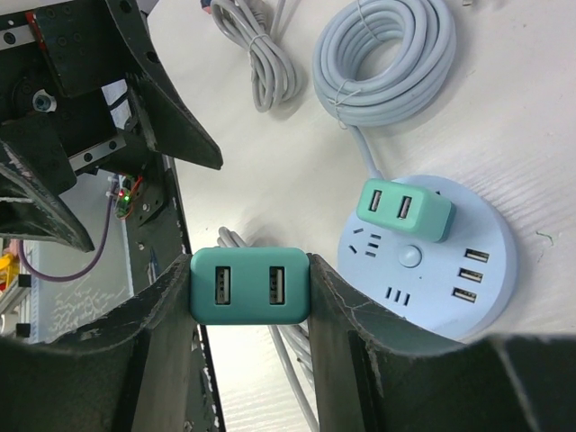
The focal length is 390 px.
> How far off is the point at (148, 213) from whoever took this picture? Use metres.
0.509m
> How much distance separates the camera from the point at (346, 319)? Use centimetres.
8.5cm
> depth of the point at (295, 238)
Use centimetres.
35.3cm
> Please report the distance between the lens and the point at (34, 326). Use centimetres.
71.5cm
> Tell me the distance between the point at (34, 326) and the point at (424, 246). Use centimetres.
76.8cm
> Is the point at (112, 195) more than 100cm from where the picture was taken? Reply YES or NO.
NO
